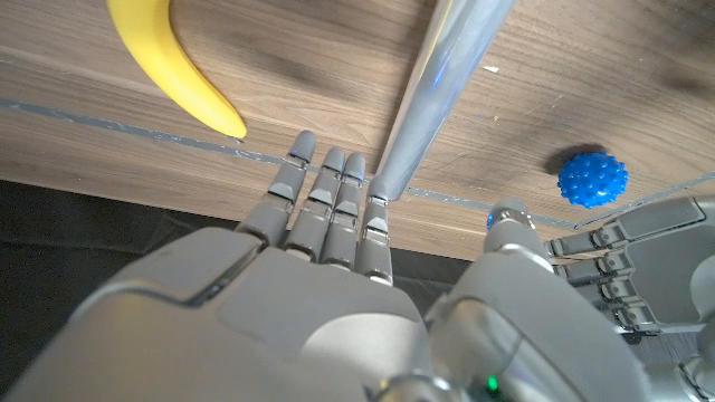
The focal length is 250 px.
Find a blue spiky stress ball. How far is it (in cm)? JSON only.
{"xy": [591, 178], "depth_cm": 27.0}
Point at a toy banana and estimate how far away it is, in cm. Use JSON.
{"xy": [179, 67], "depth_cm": 20.8}
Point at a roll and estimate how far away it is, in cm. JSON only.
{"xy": [440, 83], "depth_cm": 19.0}
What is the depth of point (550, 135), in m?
0.271
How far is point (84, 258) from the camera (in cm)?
45.5
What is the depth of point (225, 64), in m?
0.227
